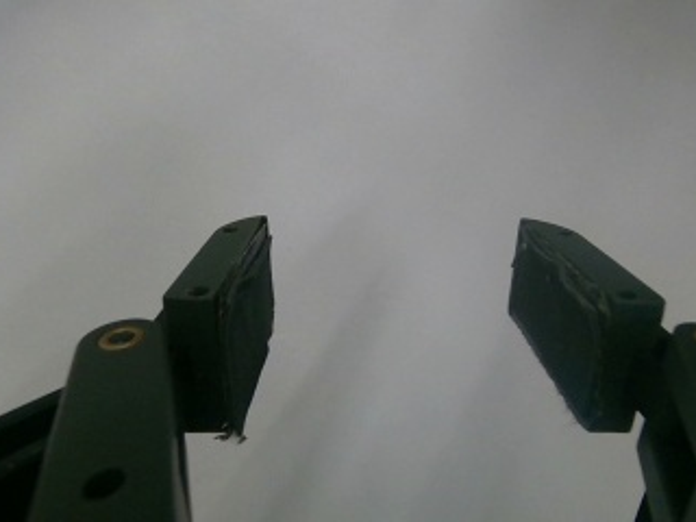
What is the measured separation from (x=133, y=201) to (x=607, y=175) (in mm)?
197

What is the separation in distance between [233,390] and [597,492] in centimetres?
14.6

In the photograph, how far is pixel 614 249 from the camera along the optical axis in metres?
0.192

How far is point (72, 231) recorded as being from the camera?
0.173m

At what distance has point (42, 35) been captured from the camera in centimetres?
19.8

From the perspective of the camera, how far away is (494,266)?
0.185m

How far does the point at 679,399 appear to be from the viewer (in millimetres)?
66

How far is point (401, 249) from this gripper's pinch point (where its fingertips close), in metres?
0.077

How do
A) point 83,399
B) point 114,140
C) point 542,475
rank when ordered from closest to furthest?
point 83,399 → point 542,475 → point 114,140

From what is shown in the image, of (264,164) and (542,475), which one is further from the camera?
(264,164)

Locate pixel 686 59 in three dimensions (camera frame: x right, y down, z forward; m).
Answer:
(0.171, -0.102, 0.231)

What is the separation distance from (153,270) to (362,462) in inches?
3.90

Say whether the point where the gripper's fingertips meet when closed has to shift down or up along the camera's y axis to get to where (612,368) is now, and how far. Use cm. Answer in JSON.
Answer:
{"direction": "down", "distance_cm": 2.3}

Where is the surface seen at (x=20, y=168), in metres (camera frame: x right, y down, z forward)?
(-0.122, -0.035, 0.179)

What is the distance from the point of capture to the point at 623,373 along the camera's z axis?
0.079 meters

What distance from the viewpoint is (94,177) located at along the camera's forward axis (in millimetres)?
181

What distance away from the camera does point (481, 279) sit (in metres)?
0.182

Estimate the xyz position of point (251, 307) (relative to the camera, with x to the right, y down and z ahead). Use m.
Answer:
(-0.018, 0.009, 0.091)

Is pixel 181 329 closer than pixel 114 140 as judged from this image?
Yes

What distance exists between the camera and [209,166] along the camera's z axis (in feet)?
0.612

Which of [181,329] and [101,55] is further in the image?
[101,55]

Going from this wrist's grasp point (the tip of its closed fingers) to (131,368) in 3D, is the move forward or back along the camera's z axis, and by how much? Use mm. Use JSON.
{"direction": "back", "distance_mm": 39}

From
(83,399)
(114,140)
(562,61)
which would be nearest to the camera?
(83,399)

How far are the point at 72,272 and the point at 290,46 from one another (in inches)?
5.05

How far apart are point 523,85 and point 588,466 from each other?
0.532 ft

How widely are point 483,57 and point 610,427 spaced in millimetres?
184

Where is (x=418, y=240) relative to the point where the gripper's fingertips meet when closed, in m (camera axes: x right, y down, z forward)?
(0.020, -0.004, 0.078)
